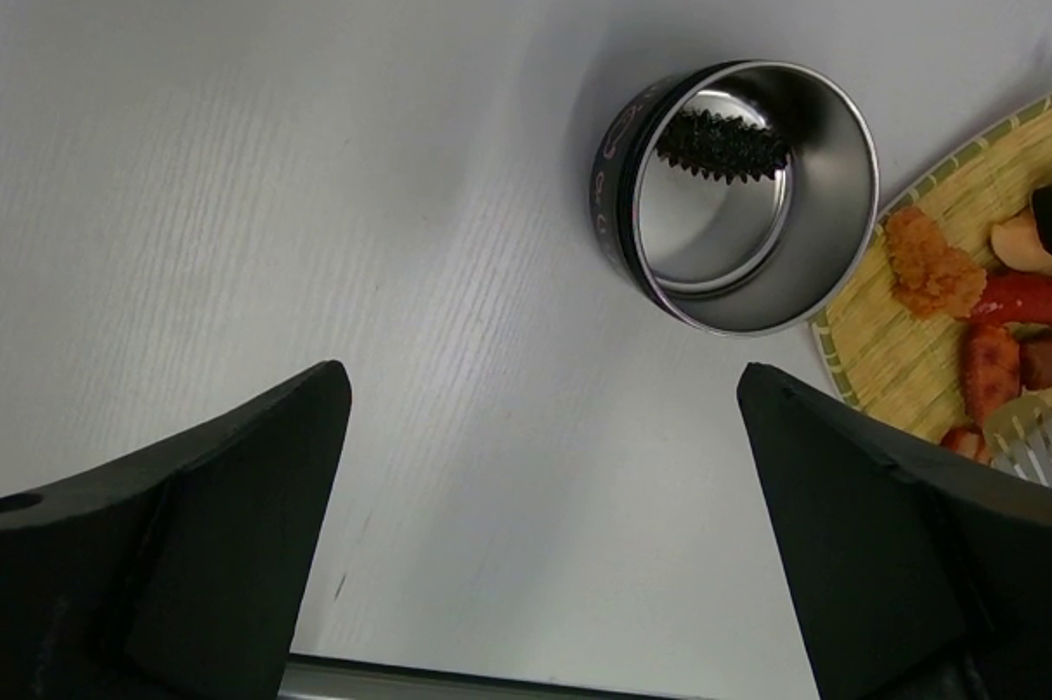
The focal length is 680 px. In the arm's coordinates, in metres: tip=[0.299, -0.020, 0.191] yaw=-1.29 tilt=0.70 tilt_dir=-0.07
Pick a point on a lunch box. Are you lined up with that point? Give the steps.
Lunch box: at (749, 196)
Going straight down, the gripper lands at: (447, 250)
Offset right in the picture ≈ 0.153 m
Offset up in the picture ≈ 0.023 m
Picture right, in the arm's axes = (cos(yaw), sin(yaw)) = (cos(-1.29), sin(-1.29)) = (0.277, -0.961)
Picture up, in the arm's axes = (-sin(yaw), cos(yaw)) = (0.961, 0.277)
Move = offset right · picture right + offset up · picture up = 0.153 · (0.277, -0.961) + 0.023 · (0.961, 0.277) = (0.064, -0.141) m
Goal = tip + move = (0.299, -0.020) + (0.064, -0.141) = (0.363, -0.161) m
Distance to move = √(0.064² + (-0.141)²) = 0.155 m
Lined up (within 0.02 m)? 0.155 ≥ 0.02, so no
